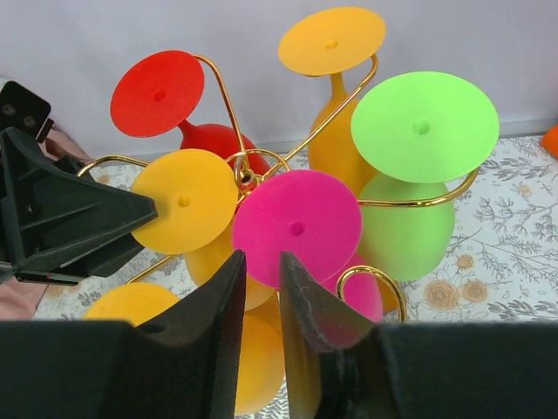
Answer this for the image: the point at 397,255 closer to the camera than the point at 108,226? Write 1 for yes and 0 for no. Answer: 0
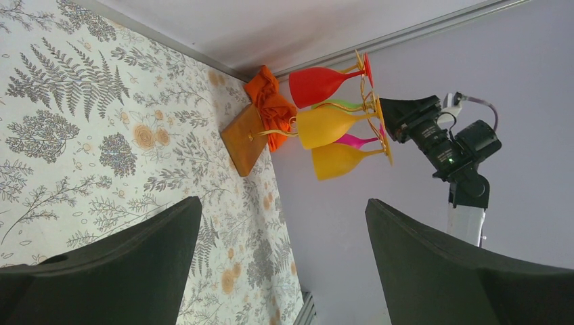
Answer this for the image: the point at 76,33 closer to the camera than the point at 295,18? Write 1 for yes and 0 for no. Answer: 1
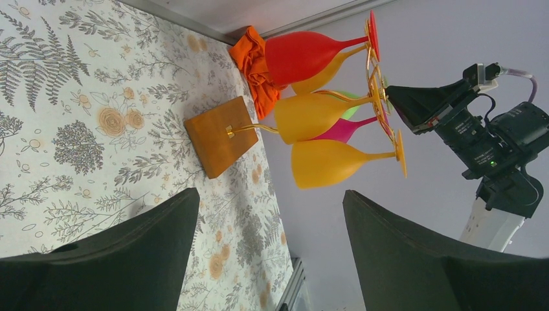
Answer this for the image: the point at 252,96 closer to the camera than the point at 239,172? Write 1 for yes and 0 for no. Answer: 0
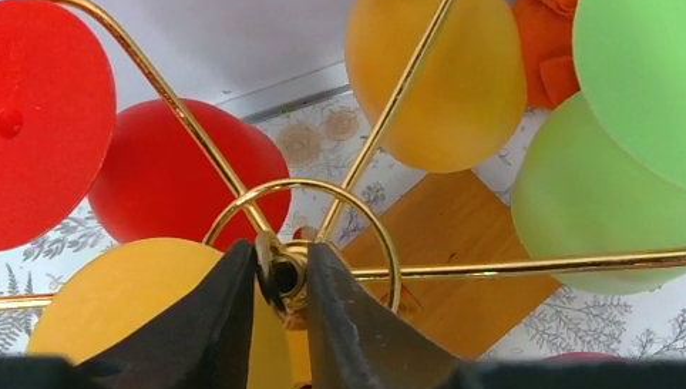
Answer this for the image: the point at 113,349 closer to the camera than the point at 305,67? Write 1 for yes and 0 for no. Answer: 1
